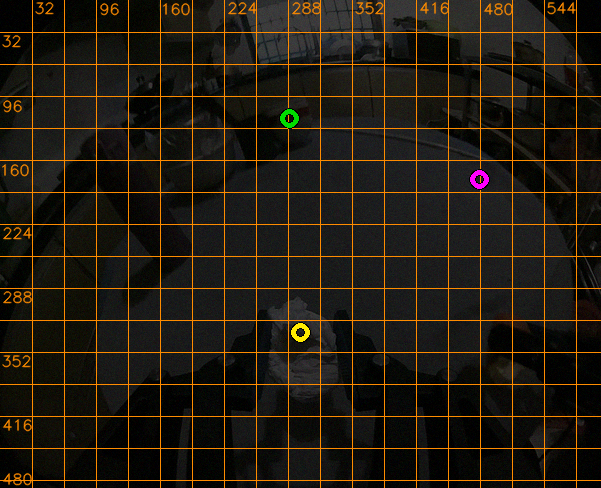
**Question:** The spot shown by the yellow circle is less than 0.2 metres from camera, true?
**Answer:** Yes

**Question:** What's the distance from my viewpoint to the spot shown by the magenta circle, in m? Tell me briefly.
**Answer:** Around 0.311 metres.

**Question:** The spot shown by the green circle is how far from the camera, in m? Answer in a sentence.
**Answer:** That's 0.431 metres.

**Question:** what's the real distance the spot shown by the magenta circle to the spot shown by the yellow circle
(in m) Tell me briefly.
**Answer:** 0.432 metres

